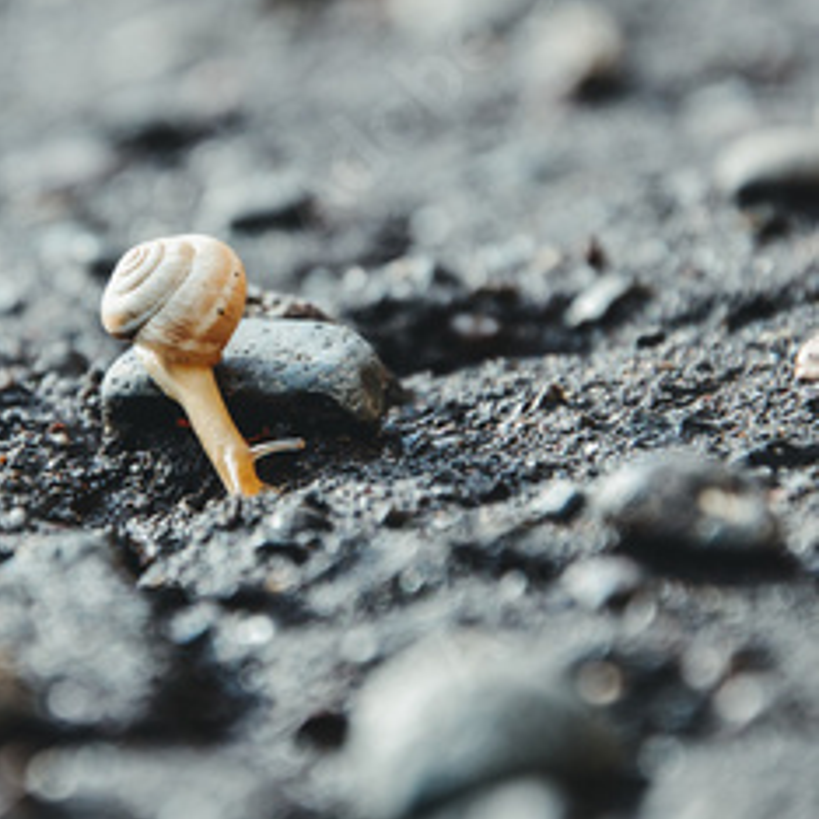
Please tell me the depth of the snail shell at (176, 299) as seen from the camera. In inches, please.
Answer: 7.7
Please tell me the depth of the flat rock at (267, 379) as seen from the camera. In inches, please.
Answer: 7.8
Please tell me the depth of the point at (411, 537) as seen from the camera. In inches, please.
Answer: 7.3
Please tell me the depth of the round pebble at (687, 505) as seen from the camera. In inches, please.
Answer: 7.1
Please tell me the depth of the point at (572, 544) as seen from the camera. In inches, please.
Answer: 7.2
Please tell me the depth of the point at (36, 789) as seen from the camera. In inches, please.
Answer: 6.5
